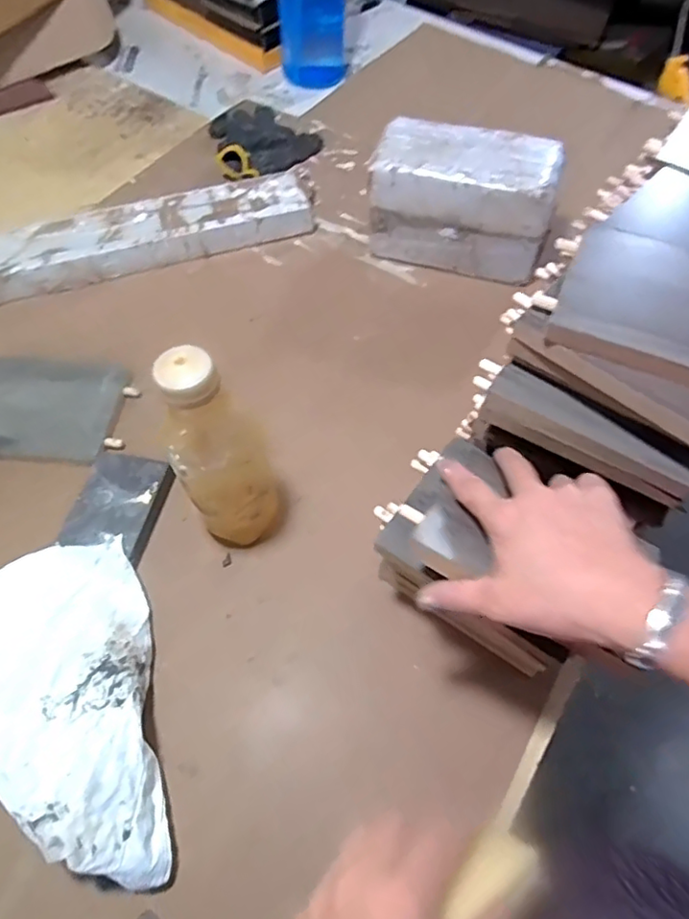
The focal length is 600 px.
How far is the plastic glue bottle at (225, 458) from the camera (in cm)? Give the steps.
Edges: (167, 349), (262, 541)
Actual size ≈ 16.8 cm
Apparent size = √((262 - 167)² + (541 - 349)²) = 214 px
Depth = focal length × actual size / apparent size = 600 × 16.8 / 214 = 47.1 cm
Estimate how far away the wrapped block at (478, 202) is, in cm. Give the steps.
Edges: (369, 179), (553, 215)
Actual size ≈ 22.1 cm
Apparent size = √((553 - 369)² + (215 - 179)²) = 187 px
Depth = focal length × actual size / apparent size = 600 × 22.1 / 187 = 70.9 cm
